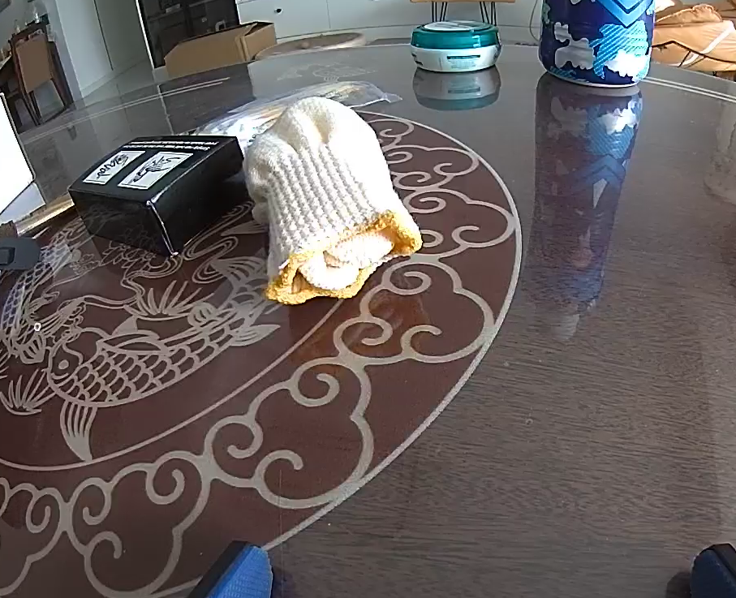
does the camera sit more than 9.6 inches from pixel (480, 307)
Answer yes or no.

no

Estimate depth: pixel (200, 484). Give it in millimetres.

134 millimetres

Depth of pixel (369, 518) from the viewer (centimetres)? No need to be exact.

12 centimetres

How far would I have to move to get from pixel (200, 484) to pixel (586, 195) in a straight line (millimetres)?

197 millimetres

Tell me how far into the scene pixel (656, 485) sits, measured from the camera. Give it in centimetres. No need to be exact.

11 centimetres

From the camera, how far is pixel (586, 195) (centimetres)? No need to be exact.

21 centimetres

